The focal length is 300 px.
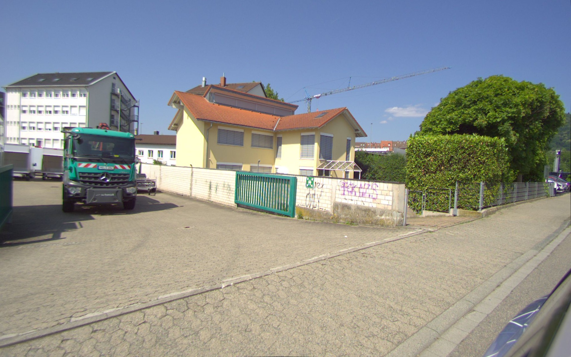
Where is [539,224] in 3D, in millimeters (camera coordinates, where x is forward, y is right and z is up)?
(9115, 7965, -1466)

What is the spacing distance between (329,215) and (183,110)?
80.3 feet

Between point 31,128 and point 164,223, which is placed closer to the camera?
point 164,223

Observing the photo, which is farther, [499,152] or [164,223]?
[499,152]

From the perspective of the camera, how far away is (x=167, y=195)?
19776 millimetres

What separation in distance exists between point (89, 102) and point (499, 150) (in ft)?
213

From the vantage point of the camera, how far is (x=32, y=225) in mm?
8671

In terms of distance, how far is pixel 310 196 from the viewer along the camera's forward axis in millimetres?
10556

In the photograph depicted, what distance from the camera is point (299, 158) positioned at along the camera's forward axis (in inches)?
1142

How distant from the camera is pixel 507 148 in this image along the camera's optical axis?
433 inches

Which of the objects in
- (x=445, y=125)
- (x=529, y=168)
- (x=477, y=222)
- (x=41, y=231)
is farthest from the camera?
(x=529, y=168)

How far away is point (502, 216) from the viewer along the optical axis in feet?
34.1

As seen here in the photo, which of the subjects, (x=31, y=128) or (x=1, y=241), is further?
(x=31, y=128)

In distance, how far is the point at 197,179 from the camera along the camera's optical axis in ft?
59.0

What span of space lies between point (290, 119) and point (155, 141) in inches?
1295

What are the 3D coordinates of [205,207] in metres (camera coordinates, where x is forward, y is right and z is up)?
(14.36, -3.70, -1.53)

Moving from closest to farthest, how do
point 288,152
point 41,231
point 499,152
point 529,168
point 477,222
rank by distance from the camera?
point 41,231 < point 477,222 < point 499,152 < point 529,168 < point 288,152

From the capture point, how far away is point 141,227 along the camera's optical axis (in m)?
8.56

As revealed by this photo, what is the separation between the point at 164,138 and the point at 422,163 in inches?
2100

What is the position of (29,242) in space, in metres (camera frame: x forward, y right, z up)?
(6.46, -5.52, -1.41)

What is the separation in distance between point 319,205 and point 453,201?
16.7 feet

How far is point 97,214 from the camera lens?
36.5 ft

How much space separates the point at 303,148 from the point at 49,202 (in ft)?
66.1
